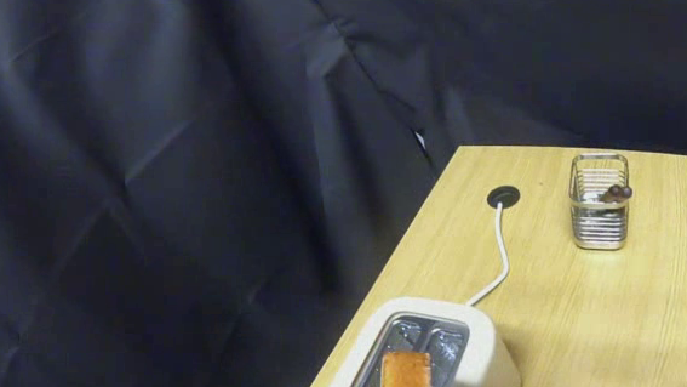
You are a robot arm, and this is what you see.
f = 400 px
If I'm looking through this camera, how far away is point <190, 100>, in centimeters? 78.4 centimeters
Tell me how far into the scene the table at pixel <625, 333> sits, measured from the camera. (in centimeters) 33.6 centimeters
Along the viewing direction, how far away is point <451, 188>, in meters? 0.707 meters
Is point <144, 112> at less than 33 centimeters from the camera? No
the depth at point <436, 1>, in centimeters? 73.1 centimeters
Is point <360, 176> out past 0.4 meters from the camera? Yes
